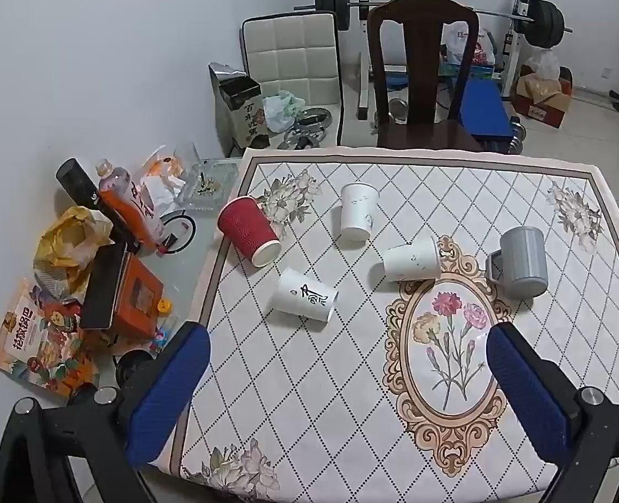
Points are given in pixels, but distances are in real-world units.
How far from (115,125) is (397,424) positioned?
815 millimetres

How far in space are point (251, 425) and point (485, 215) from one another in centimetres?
56.7

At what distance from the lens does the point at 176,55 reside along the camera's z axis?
81.8cm

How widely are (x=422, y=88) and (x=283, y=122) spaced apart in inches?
21.91

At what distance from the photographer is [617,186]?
54.28 inches

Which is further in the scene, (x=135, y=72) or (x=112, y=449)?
(x=135, y=72)

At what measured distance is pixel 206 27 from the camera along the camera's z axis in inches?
36.44

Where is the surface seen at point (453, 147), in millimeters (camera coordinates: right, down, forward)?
(556, -401, 1180)

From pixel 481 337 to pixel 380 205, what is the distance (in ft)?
1.045

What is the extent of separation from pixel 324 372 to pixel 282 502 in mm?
222

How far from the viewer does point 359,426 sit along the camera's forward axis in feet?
1.442

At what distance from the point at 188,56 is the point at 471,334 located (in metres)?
1.052

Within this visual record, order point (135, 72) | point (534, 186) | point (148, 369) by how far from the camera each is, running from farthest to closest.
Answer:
1. point (135, 72)
2. point (534, 186)
3. point (148, 369)

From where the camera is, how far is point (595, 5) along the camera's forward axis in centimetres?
120.9

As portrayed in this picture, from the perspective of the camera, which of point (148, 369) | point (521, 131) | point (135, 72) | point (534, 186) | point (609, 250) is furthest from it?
point (521, 131)

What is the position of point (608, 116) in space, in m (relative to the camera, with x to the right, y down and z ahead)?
(2.376, -1.043, 1.729)

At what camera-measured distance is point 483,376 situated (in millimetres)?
442

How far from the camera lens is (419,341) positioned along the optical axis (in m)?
0.493

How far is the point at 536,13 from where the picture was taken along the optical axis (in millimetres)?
1245

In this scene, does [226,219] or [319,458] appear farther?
[226,219]

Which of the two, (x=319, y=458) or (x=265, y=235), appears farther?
(x=265, y=235)

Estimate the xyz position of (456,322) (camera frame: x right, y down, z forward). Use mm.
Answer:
(234, 117, 498)

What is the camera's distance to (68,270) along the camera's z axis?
501mm
